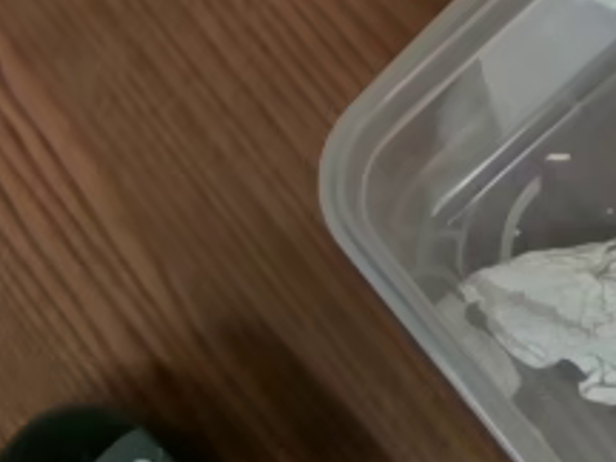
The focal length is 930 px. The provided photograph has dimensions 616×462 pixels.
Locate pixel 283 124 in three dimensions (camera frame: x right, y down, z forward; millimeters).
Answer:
(-6, -32, 296)

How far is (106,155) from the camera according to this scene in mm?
309

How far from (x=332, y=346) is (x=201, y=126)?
0.263ft

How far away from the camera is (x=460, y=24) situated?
11.09 inches

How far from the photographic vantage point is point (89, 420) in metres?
0.295

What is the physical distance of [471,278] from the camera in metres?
0.248

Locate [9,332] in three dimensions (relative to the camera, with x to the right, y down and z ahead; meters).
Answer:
(-0.092, 0.033, 0.309)

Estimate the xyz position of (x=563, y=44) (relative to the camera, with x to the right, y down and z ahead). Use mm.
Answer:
(77, -56, 276)

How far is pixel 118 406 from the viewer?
0.298m

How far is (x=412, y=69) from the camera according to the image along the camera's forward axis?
0.283m

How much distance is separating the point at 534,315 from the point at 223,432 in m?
0.105

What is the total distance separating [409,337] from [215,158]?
8.3 centimetres

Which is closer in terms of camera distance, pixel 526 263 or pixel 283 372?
pixel 526 263

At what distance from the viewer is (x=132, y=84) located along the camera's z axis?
1.018 feet

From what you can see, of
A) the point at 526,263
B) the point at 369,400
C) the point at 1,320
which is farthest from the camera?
the point at 1,320

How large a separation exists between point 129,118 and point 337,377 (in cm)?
10.5

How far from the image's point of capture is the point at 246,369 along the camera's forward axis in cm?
28.9

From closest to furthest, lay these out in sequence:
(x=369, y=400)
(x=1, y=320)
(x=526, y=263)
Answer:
(x=526, y=263), (x=369, y=400), (x=1, y=320)

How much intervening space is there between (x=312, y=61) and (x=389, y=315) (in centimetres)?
8.2

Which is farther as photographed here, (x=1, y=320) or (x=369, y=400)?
(x=1, y=320)

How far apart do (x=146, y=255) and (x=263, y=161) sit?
47mm

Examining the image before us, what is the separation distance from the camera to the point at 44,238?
1.019 feet
